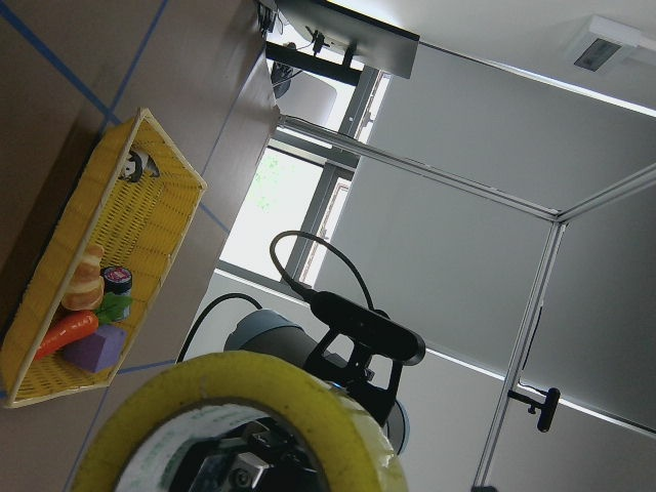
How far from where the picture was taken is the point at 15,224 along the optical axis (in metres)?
0.549

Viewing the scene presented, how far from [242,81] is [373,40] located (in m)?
0.306

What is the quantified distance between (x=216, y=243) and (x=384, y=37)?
0.707 meters

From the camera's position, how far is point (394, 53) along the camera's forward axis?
3.503 ft

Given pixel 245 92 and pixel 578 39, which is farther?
pixel 578 39

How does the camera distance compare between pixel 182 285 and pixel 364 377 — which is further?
pixel 182 285

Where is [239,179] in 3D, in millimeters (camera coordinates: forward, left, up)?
(1327, 247, 190)

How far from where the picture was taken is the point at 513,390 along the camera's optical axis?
53.56 inches

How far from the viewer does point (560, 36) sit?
2.438m

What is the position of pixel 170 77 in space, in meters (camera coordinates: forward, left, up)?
(0.764, 0.253, 0.274)

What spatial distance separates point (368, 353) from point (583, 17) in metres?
2.519

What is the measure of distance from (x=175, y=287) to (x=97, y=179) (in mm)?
581

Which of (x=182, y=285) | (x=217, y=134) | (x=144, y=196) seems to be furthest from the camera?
(x=182, y=285)

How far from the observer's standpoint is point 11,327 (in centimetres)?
59.1

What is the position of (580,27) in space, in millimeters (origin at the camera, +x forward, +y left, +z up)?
(2313, -1234, 1080)

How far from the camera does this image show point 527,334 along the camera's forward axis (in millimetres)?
1388

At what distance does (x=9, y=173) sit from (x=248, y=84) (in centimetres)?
70.0

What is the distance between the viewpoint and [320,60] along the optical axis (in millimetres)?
1186

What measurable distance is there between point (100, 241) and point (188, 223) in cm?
17.0

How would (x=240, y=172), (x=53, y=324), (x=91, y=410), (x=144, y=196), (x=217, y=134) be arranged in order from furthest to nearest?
(x=240, y=172) → (x=217, y=134) → (x=91, y=410) → (x=144, y=196) → (x=53, y=324)

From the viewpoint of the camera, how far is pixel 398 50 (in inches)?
40.67

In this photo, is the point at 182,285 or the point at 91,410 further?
the point at 182,285

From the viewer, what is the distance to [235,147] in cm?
118.8
